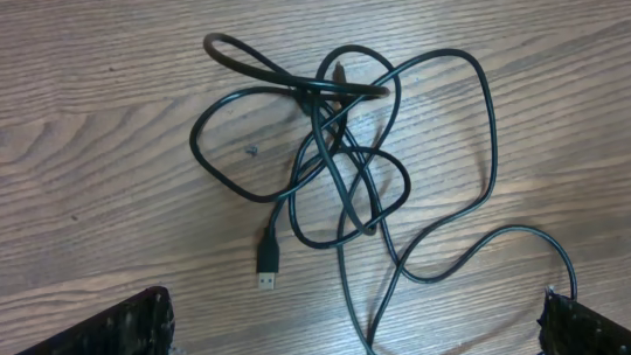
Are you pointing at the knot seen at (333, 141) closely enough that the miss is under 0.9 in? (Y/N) N
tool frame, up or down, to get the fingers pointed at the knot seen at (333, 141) Down
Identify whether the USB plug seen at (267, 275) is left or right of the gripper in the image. Left
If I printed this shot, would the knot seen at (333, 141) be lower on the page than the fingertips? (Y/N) N
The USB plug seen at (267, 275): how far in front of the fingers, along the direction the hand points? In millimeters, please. About 172 mm
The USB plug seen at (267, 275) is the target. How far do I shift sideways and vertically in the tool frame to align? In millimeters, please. Left by 78 mm, down by 136 mm
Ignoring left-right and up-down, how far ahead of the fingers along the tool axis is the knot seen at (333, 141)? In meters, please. About 0.222 m
